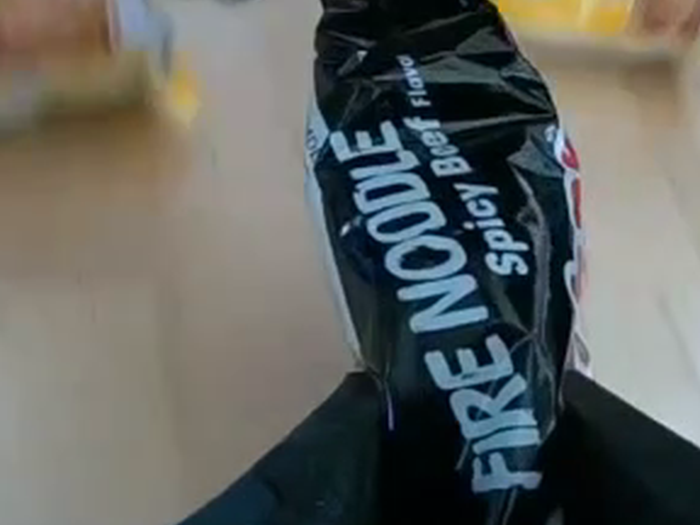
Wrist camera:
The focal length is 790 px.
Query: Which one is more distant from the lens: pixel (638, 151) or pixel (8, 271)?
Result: pixel (638, 151)
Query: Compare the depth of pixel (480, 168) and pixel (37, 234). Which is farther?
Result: pixel (37, 234)
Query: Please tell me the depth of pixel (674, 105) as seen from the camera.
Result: approx. 30.9cm
